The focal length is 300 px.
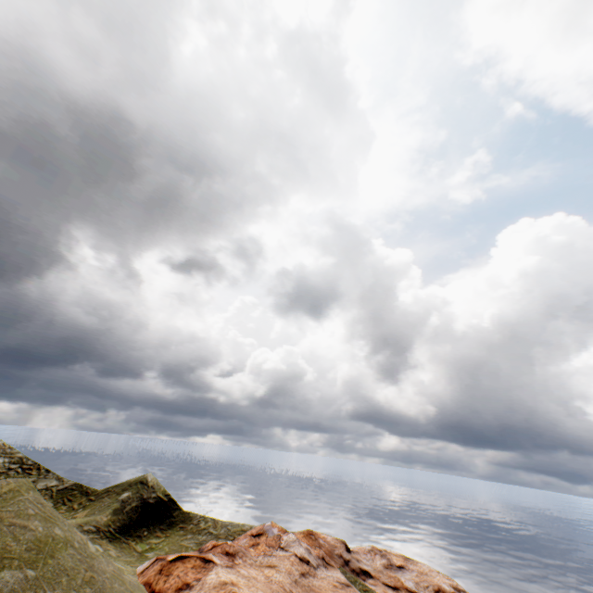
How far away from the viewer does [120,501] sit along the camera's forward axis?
28.9 m

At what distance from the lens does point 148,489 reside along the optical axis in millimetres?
31234

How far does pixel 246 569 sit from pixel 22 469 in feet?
101

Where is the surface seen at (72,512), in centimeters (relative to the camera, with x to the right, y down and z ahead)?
(-2218, 2145, 2939)

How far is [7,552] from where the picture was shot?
11.7 metres

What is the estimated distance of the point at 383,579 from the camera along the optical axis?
29.9 metres

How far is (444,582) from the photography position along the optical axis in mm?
32906

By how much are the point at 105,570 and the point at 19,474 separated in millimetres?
27873

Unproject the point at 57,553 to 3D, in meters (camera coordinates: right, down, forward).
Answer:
(-10.39, 11.19, 12.91)

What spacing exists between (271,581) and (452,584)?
90.7ft

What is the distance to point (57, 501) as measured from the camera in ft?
100.0

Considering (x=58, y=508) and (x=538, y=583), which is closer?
(x=58, y=508)

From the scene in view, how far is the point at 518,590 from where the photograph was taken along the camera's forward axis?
207 feet

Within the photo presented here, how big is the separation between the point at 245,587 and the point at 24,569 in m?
10.7

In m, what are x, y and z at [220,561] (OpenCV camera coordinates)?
(-4.87, 16.87, 18.91)

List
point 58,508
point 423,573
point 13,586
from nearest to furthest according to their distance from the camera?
point 13,586
point 58,508
point 423,573

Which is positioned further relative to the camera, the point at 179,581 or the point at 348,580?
the point at 348,580

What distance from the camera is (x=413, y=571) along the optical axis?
110ft

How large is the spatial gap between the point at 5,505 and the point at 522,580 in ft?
335

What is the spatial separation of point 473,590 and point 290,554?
217 ft

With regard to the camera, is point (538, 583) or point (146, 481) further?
point (538, 583)

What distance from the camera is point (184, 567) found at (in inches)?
695

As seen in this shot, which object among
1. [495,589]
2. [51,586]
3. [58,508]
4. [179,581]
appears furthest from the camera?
[495,589]
